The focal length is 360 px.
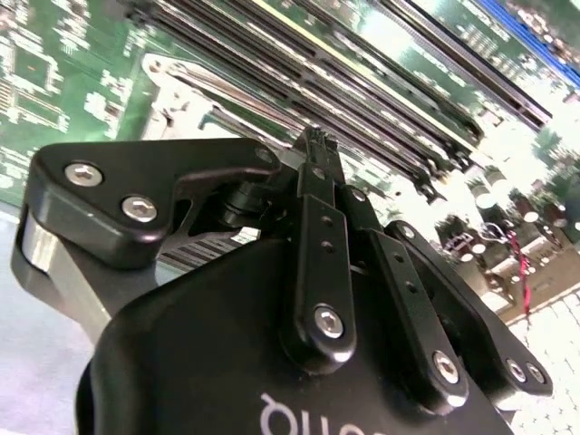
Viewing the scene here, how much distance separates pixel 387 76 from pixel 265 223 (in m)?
0.080

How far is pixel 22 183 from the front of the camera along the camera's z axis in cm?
19.3

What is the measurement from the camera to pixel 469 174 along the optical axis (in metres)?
0.153

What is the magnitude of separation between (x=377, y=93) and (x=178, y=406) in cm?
13.6

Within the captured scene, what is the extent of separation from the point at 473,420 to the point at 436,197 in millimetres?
105

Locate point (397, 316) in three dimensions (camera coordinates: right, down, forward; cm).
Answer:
(2.5, 2.3, 8.2)

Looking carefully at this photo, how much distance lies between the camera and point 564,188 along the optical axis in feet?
0.583

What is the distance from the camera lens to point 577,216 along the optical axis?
176 millimetres

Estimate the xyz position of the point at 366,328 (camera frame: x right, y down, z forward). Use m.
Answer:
(0.018, 0.026, 0.082)

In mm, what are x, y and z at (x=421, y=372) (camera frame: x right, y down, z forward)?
(26, 31, 70)

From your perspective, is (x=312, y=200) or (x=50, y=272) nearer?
(x=50, y=272)

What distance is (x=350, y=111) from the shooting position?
155 mm

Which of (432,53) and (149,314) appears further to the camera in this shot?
(432,53)

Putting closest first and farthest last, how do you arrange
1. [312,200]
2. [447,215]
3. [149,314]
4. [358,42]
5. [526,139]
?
[149,314] < [312,200] < [358,42] < [526,139] < [447,215]

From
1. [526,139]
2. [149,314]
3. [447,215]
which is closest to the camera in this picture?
[149,314]

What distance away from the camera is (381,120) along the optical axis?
15.6cm

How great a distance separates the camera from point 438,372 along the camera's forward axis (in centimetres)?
7.0

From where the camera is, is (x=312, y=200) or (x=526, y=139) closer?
(x=312, y=200)

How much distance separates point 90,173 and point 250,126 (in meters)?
0.094

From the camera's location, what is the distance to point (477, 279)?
0.650ft

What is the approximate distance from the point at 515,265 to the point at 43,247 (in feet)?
0.691

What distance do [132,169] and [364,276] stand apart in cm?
6.5

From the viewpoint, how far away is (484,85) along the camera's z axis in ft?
0.459
